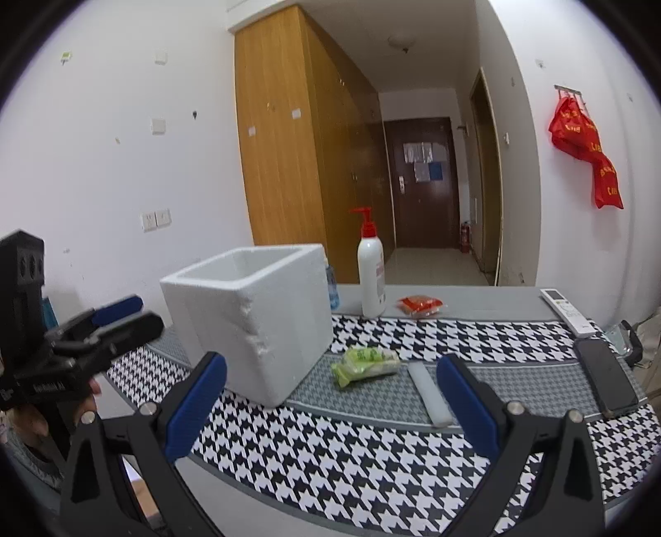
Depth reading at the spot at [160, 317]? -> Approximately 0.13 m
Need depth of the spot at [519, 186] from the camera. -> Approximately 1.20 m
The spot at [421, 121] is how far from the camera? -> Approximately 3.09 m
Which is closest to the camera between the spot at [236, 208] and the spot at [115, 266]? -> The spot at [115, 266]
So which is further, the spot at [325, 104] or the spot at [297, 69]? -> The spot at [325, 104]
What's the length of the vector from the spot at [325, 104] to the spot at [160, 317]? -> Approximately 1.87 m
